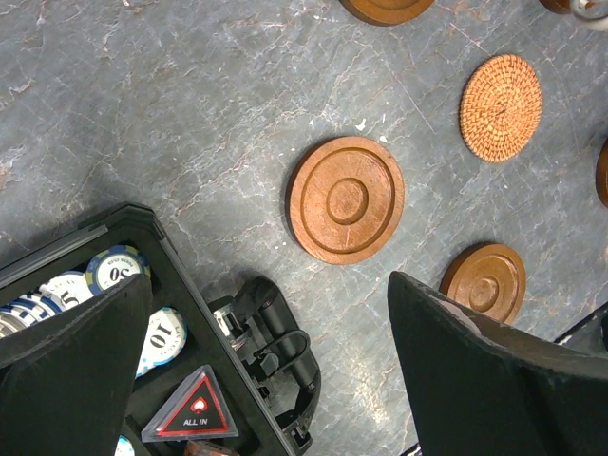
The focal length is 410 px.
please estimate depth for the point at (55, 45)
Approximately 24.8 centimeters
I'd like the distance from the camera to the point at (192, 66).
Approximately 28.5 centimeters
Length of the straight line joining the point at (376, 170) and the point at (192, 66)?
Approximately 17.1 centimeters
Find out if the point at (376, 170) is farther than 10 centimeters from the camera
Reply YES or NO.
YES
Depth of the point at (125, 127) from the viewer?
Approximately 27.5 centimeters
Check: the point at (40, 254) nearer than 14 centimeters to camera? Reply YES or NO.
NO
